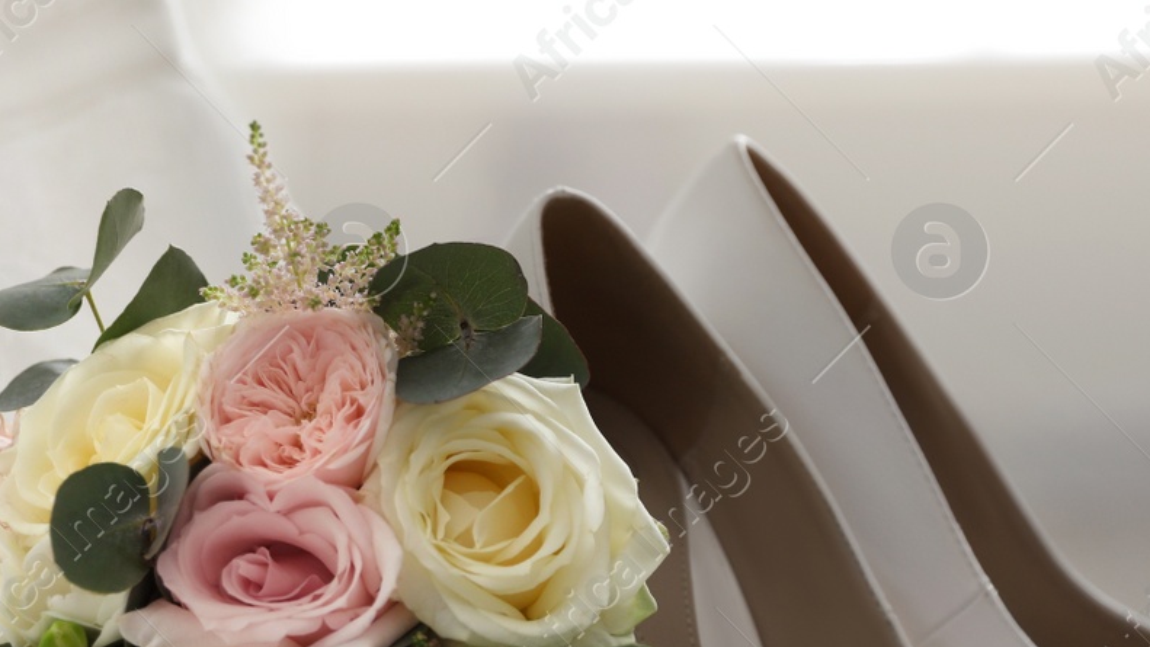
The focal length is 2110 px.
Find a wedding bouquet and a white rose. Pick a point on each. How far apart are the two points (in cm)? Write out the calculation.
Wedding bouquet: pixel (258, 617), depth ≈ 45.4 cm
White rose: pixel (516, 519), depth ≈ 46.9 cm
Gap across the image ≈ 5.9 cm
Depth gap = 46.9 - 45.4 = 1.5 cm
Straight-line distance = sqrt(gap across the image^2 + depth gap^2) = sqrt(5.9^2 + 1.5^2) = 6.1 cm
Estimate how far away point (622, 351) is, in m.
0.675
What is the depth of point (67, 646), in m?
0.467
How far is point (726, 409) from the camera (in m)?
0.661
